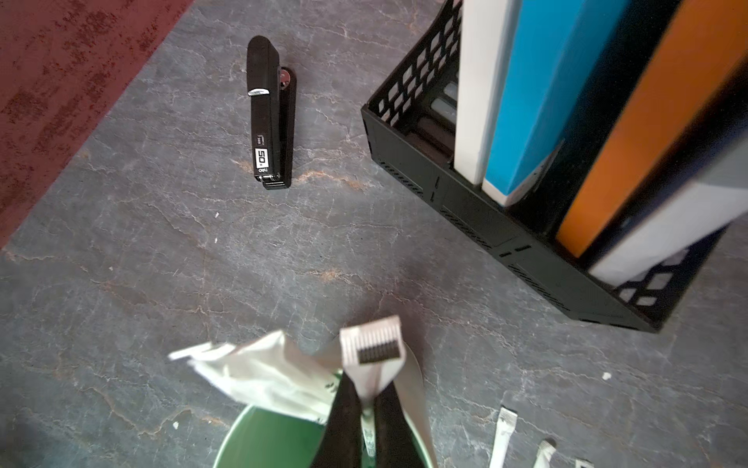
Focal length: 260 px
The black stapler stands 0.060 metres high.
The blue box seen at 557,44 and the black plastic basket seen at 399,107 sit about 0.192 metres from each other.
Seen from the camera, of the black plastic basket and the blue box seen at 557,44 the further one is the black plastic basket.
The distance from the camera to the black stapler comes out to 0.284 metres.
